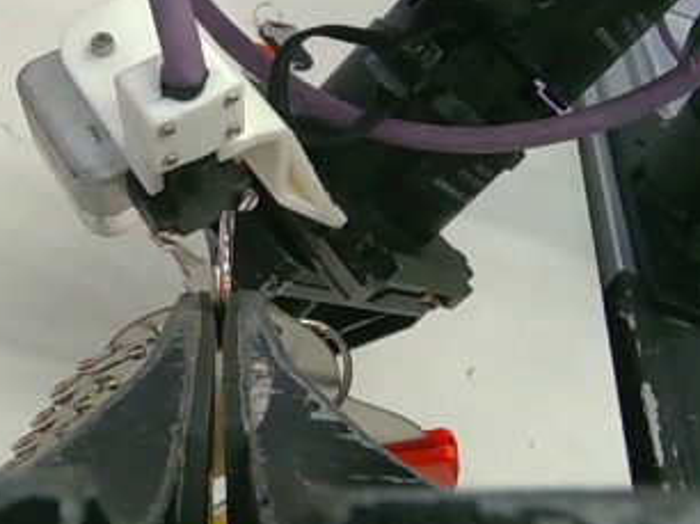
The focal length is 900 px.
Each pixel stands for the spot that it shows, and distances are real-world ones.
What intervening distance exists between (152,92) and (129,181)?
0.93 inches

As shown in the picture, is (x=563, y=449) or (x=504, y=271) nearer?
(x=563, y=449)

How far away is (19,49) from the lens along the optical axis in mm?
460

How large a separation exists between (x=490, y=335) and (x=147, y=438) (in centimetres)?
35.2

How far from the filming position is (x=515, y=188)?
1.713 feet

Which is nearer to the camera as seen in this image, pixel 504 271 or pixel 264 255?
pixel 264 255

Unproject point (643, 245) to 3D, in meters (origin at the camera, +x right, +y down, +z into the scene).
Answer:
(0.156, -0.010, 0.504)

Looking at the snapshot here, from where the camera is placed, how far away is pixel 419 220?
0.26m

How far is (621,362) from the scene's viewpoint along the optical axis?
0.45 meters

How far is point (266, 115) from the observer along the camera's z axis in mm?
193

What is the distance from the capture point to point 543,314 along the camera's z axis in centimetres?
45.0

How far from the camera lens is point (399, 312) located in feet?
0.97

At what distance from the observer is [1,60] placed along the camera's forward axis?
1.472 ft

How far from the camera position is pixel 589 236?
1.681 feet

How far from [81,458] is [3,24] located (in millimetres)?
453

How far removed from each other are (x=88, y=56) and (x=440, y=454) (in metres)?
0.11

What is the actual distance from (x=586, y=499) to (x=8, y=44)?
1.590 ft

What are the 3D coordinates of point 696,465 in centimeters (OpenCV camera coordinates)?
(14.6, 8.6, 40.8)

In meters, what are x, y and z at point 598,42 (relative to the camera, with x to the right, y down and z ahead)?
(0.063, -0.057, 0.236)

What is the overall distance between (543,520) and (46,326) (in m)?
0.33

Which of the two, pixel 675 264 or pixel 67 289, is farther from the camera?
pixel 675 264

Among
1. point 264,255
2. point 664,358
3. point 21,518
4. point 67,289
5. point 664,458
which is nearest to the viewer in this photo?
point 21,518

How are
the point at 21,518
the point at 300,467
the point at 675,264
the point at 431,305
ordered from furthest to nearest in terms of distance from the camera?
the point at 675,264 > the point at 431,305 > the point at 300,467 > the point at 21,518
